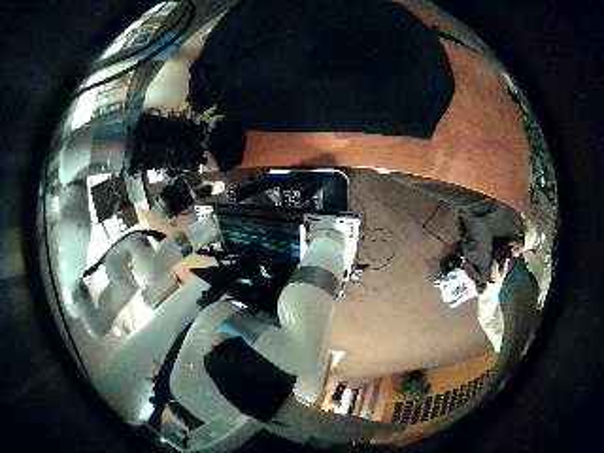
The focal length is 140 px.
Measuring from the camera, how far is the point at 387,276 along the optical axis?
3.556 ft

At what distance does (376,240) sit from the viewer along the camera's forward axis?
1009mm

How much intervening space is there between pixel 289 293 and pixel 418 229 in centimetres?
110.3

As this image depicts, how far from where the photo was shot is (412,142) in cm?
16.1

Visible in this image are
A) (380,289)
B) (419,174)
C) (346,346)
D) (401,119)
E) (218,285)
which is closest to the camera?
(401,119)

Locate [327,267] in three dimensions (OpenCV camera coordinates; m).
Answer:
(0.052, 0.076, 0.236)

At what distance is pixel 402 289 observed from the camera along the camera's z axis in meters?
1.070

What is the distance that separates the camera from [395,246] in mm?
961

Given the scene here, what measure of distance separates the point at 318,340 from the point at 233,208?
422mm

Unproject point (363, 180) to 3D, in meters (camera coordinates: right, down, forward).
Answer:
(0.442, -0.285, 0.882)

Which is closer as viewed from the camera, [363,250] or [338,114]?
[338,114]

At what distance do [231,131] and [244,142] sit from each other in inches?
1.76

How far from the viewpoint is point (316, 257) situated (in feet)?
0.842

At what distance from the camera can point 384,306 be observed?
122.8cm

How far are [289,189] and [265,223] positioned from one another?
0.395 ft

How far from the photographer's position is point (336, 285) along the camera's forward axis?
222mm

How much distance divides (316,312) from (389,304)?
158.1 cm

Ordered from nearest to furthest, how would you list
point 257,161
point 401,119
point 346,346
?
point 401,119 < point 257,161 < point 346,346

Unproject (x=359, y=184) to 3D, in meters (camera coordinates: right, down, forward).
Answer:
(0.422, -0.262, 0.902)

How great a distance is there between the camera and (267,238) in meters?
0.430

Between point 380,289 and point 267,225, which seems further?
point 380,289

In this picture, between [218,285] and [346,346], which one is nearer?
[218,285]

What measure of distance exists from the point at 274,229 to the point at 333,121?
30.2 centimetres
